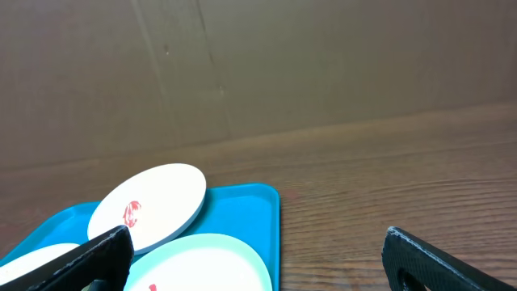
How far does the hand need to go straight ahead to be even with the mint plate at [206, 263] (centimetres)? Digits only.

15.4

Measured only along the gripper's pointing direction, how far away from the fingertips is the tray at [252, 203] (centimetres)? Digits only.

25.8

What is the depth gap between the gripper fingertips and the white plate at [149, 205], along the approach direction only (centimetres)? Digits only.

28.1

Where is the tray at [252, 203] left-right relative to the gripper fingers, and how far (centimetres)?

left by 0.8

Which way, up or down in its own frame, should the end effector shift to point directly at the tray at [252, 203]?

down

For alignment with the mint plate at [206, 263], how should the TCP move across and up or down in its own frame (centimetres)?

left by 6.1, down by 18.8

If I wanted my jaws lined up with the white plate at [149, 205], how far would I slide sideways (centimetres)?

left by 17.9

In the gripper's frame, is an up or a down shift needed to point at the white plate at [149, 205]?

down

